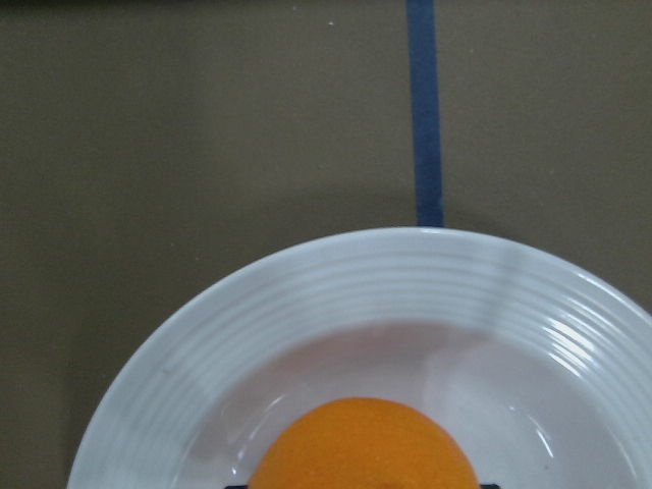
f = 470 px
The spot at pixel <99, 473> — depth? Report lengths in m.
Around 0.142 m.
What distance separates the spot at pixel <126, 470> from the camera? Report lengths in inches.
Approximately 5.7 in.
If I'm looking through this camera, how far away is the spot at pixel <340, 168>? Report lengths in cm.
Roughly 17.8 cm.
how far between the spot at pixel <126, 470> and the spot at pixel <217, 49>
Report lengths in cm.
They're about 14.7 cm apart.
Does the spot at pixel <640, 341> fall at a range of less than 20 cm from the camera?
Yes.
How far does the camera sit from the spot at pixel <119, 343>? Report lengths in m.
Looks like 0.183 m.
